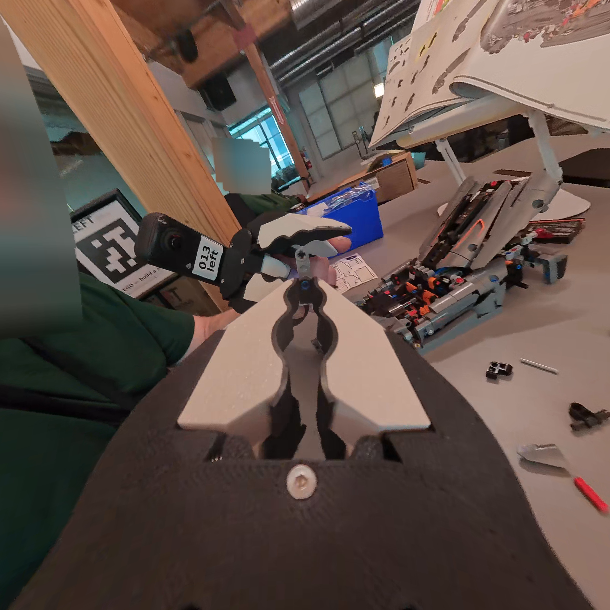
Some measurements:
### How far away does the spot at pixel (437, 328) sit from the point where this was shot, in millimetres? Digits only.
267

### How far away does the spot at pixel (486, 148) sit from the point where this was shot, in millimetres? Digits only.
3588

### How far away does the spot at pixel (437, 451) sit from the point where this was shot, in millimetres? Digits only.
58

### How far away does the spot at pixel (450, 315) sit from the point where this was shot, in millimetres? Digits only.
262

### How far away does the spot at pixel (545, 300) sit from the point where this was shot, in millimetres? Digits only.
261

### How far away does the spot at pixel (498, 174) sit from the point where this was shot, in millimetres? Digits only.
590

